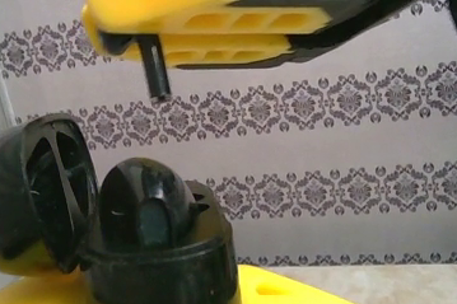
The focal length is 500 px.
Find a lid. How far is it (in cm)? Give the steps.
Location: (22, 197)
Endpoints: (2, 132), (48, 270)
Size in pixels = √((48 − 2)² + (270 − 132)²) = 145 px
True size ≈ 2.1 cm
Depth = focal length × true size ÷ size in pixels = 500 × 2.1 ÷ 145 = 7.2 cm
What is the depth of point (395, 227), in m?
0.689
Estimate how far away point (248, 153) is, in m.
0.720
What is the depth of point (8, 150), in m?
0.070
